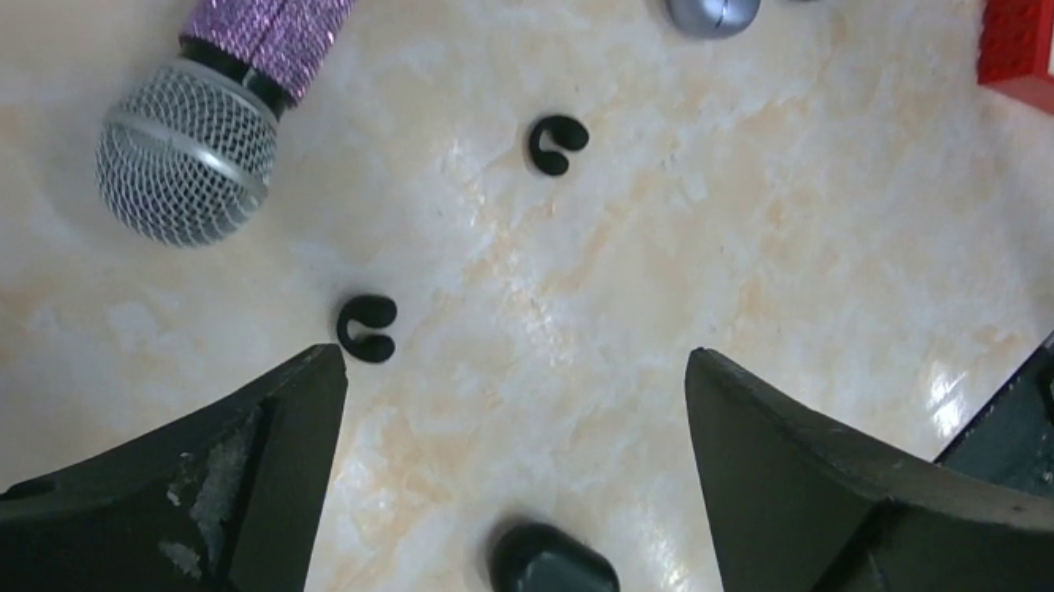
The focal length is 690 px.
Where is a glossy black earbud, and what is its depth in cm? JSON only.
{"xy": [371, 309], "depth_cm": 26.0}
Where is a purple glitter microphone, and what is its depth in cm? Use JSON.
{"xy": [189, 129], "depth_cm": 19.3}
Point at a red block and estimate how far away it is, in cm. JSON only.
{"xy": [1050, 26], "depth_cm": 41.2}
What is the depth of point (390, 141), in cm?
26.8
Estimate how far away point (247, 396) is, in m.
0.109
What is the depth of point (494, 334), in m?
0.293
